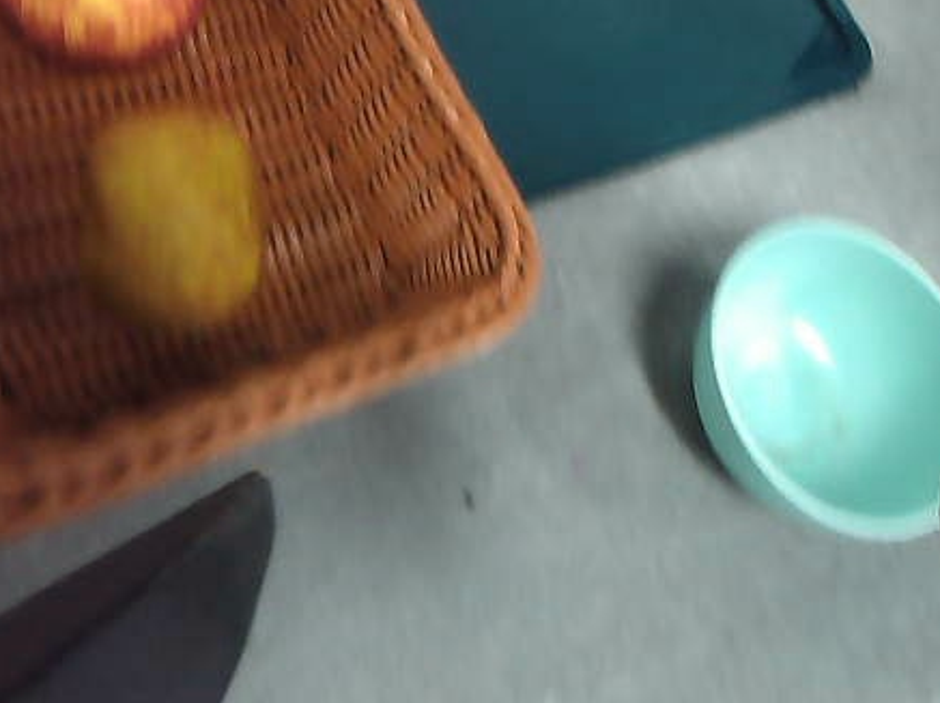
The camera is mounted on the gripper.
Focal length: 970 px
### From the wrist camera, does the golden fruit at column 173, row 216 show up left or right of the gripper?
left

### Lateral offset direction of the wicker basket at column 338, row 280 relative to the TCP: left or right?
left

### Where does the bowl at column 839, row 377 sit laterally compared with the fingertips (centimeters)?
9.9 right

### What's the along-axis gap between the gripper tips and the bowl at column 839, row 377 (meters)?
0.280

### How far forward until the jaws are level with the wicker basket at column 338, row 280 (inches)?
8.9

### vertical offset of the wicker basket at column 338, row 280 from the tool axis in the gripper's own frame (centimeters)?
6.1 down

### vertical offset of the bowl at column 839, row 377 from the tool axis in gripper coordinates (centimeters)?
12.9 down

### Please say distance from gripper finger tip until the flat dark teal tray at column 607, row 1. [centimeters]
38.0

